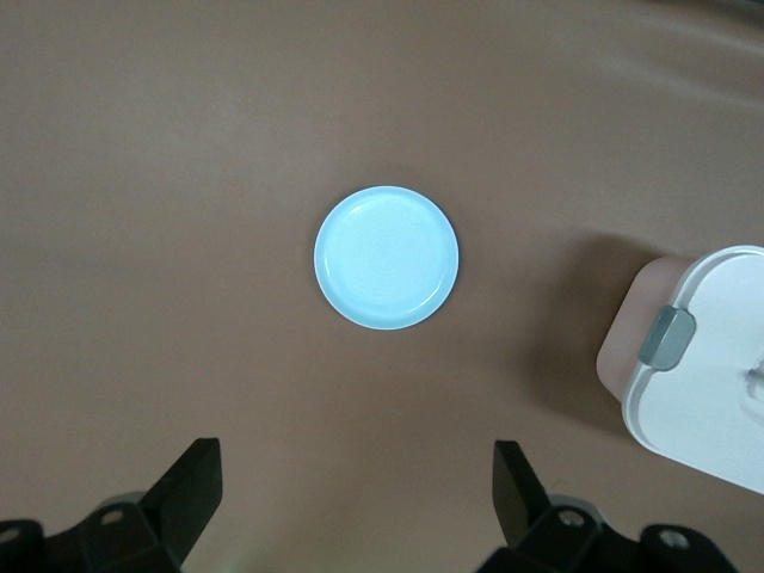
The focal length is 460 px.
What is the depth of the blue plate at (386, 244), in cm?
59.5
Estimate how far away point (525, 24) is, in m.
0.563
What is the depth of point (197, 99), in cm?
58.1
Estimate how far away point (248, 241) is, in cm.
61.2
